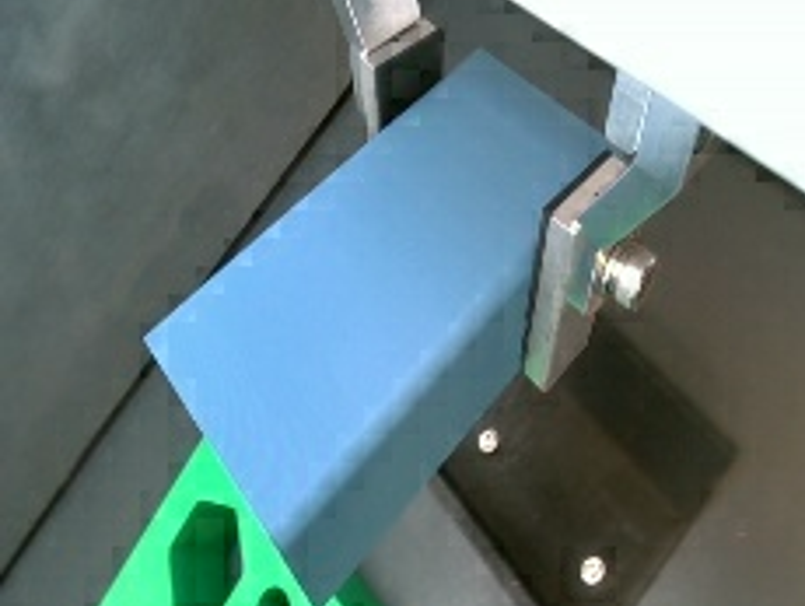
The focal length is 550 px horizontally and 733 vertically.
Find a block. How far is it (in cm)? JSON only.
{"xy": [351, 348], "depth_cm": 11.7}
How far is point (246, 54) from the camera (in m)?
0.384
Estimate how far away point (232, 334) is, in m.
0.118
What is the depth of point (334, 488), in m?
0.104
